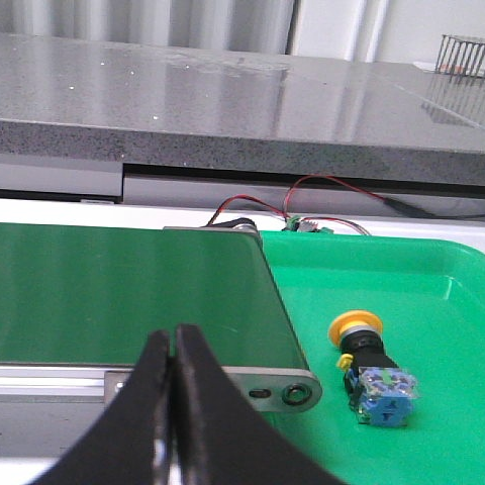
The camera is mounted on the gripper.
Should someone behind the camera, looking the same way, grab the button at x=370, y=367 with their right or left hand if they want to reach across their body? -> left
If the arm reached for the image centre instead of the green tray at x=446, y=293, which way would it need to shift to reach the green tray at x=446, y=293, right or left? -> right
